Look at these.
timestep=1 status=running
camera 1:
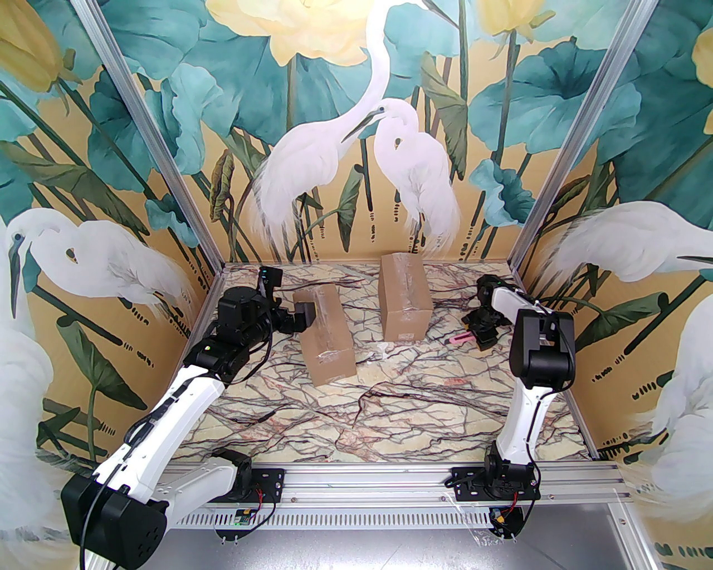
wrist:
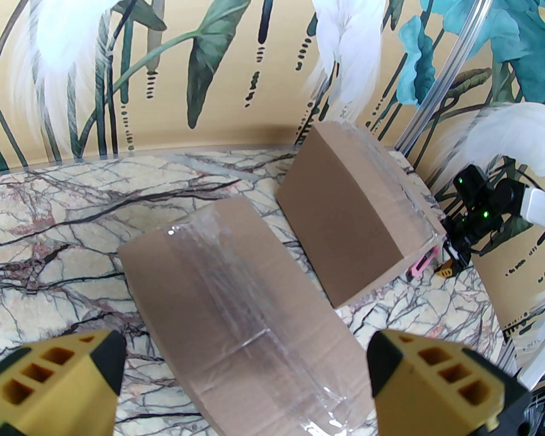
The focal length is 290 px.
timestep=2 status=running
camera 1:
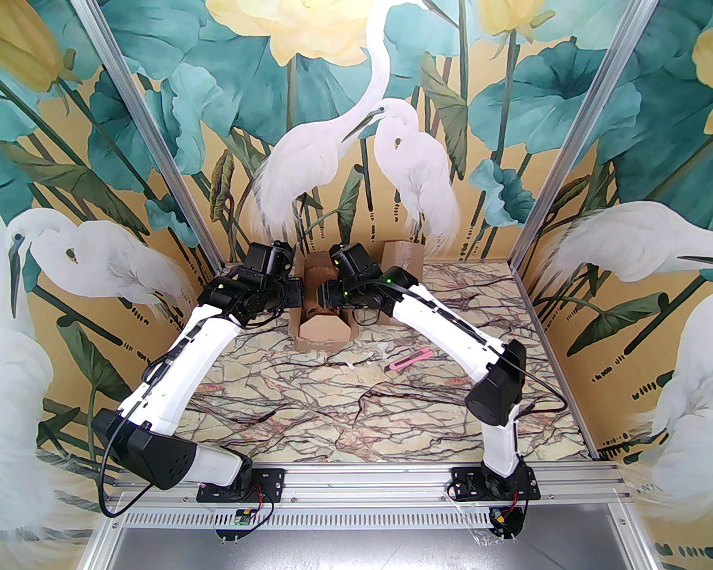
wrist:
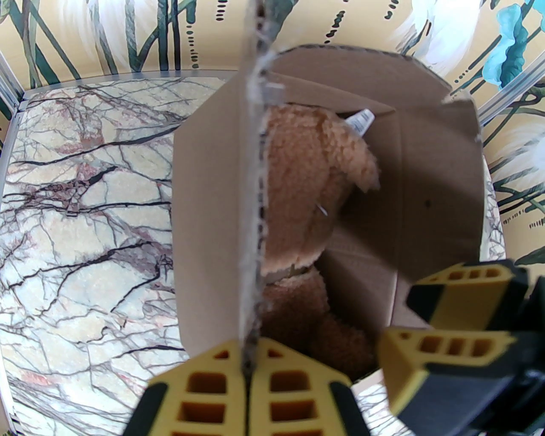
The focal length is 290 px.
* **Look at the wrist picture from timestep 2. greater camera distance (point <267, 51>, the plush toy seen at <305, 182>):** plush toy seen at <305, 182>
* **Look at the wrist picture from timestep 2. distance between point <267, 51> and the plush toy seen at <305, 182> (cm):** 11.7
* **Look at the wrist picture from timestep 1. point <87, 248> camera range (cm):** 36.4
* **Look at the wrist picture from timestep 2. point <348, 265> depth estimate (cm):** 23.1
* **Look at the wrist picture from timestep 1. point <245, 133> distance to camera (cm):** 59.3
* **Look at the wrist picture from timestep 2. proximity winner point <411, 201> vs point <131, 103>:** point <411, 201>
